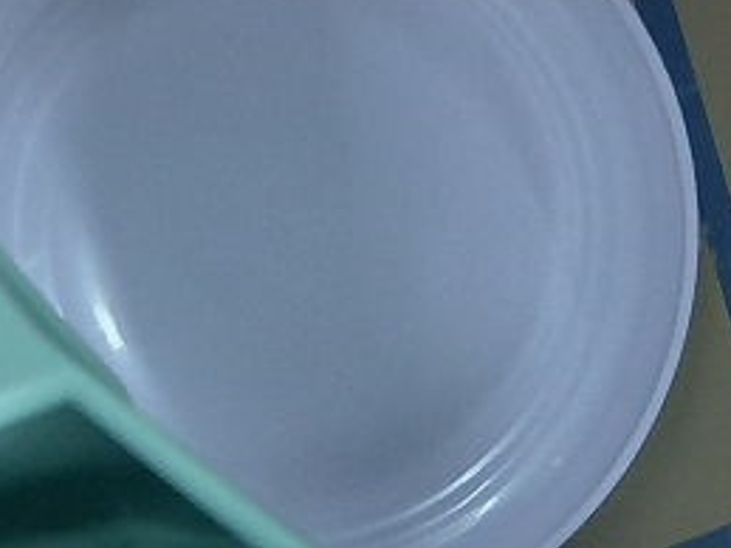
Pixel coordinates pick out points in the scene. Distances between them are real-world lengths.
Can you measure pixel (x=117, y=492) to pixel (x=611, y=543)? No need to be exact. Reply in plain English. -> roughly 8 in
I'm trying to tell which is farther from the camera, pixel (x=117, y=492) or pixel (x=368, y=453). Reply in plain English. -> Pixel (x=368, y=453), I'd say.
How much distance separates the camera from pixel (x=611, y=543)? No need to be exact. Reply in plain English. -> Maybe 14 in.
Please tell me the depth of pixel (x=244, y=343) as seen from the camera. No need to be exact. Reply in plain English. -> 13 in from the camera.
